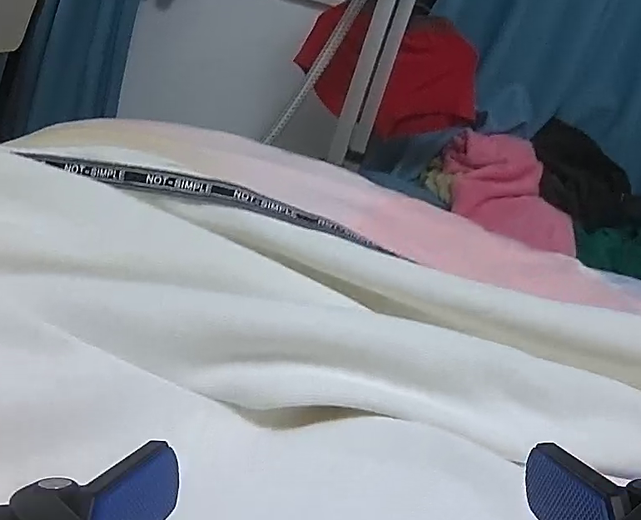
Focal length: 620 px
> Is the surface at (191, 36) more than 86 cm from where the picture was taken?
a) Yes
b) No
a)
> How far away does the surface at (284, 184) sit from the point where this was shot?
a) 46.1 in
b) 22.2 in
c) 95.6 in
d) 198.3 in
b)
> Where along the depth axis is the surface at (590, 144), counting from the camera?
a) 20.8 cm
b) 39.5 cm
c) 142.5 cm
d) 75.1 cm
c)
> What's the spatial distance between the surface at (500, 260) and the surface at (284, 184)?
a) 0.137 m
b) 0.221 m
b)
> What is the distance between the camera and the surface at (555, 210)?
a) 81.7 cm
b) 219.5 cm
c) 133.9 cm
c)
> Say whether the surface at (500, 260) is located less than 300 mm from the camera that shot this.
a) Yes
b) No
b)
